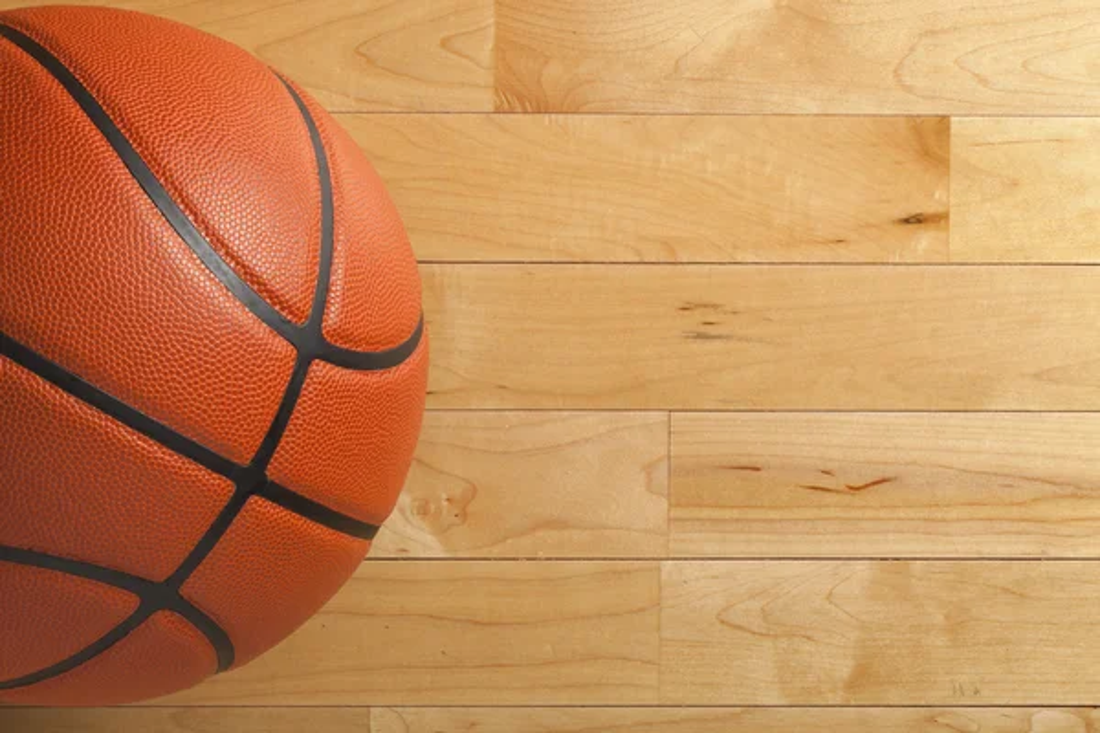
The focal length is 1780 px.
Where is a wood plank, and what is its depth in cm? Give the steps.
Pixel: (666, 187)
Edges: (380, 171), (946, 193)
Span in pixels = √((946 - 380)² + (193 - 171)²) = 566 px
True span ≈ 21.8 cm
Distance = focal length × true span / span in pixels = 1780 × 21.8 / 566 = 68.6 cm
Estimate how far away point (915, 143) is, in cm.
68.9
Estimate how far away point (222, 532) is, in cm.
50.4
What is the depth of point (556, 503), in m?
0.681
